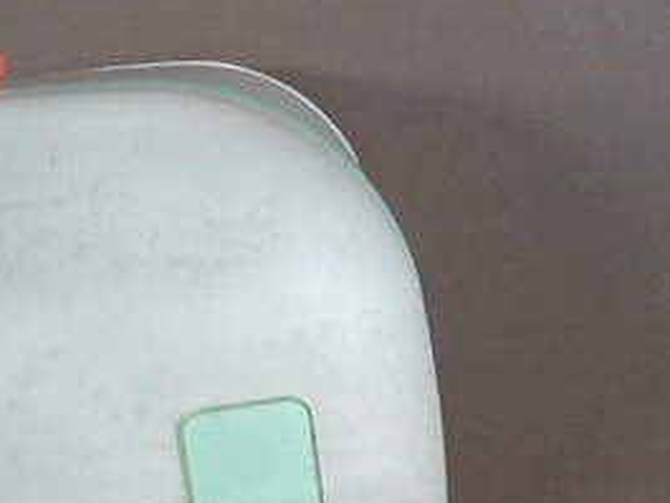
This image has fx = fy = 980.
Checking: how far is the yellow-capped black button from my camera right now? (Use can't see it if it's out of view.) can't see it
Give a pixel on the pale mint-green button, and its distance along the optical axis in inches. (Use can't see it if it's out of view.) (254, 468), 7.3 in
